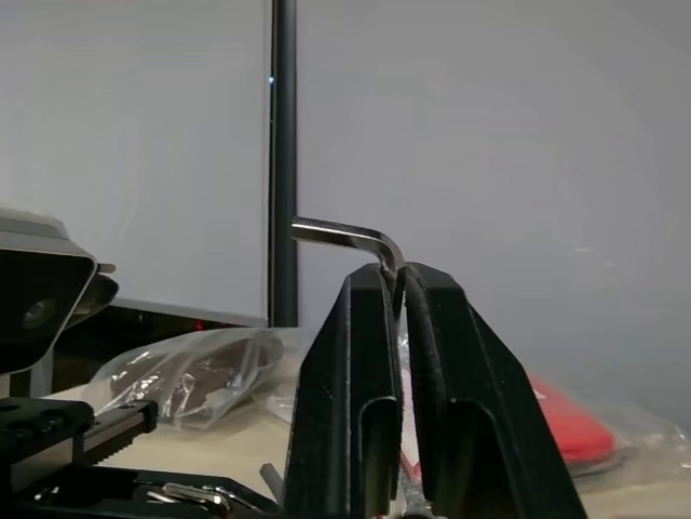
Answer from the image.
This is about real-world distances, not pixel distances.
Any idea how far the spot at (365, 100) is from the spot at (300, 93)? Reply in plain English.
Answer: Around 5.5 in.
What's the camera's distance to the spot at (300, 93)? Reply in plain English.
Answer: Roughly 33.5 in from the viewpoint.
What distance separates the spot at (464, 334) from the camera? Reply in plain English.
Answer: 2.6 in from the camera.
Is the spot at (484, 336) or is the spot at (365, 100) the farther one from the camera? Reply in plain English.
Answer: Farther: the spot at (365, 100)
